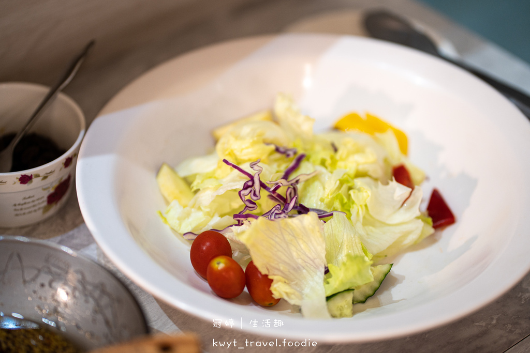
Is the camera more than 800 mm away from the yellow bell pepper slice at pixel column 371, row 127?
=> No
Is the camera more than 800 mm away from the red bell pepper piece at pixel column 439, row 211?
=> No
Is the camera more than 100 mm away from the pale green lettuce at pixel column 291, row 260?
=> Yes
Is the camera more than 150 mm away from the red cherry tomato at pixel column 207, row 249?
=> Yes
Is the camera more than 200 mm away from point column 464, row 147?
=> Yes
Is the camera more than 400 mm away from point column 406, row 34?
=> Yes
